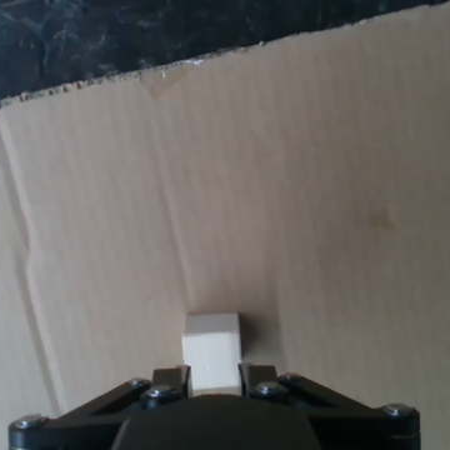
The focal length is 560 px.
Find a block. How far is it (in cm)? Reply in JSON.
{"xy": [211, 348], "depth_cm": 29.4}
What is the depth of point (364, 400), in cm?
33.1
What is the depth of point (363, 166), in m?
0.305
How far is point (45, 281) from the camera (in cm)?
31.5
